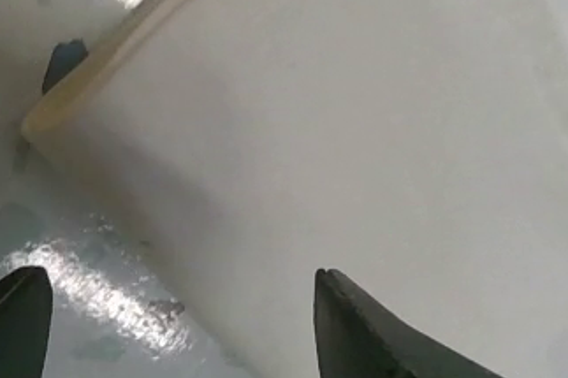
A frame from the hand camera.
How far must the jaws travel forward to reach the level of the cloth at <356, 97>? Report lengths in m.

0.062

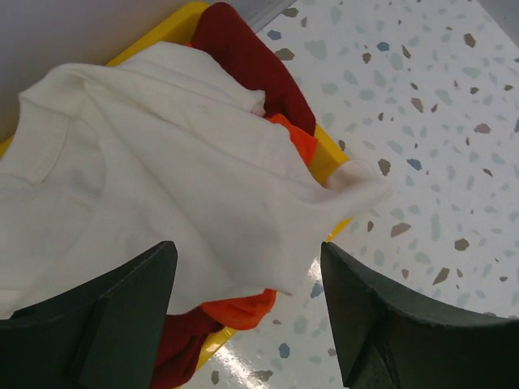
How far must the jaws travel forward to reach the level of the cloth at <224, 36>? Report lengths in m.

0.212

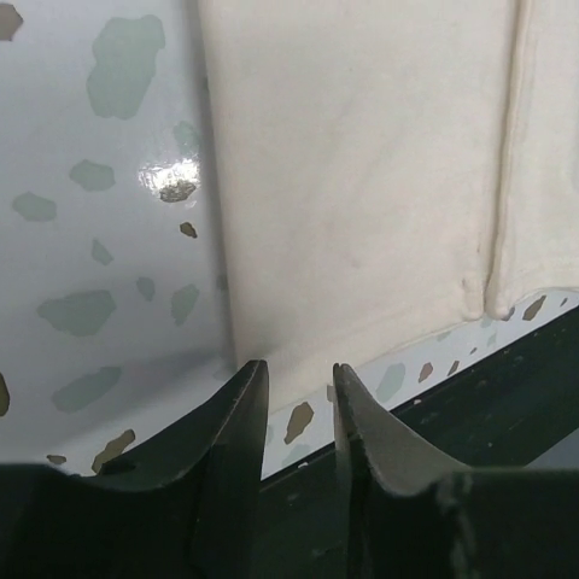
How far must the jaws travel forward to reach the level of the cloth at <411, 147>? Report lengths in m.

0.077

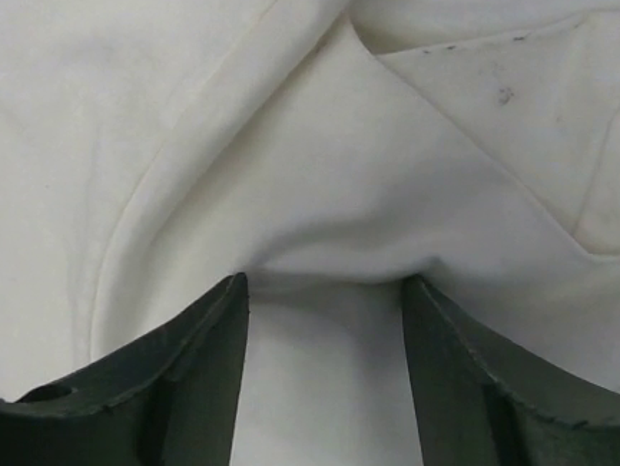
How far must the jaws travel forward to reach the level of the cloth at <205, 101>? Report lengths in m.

0.030

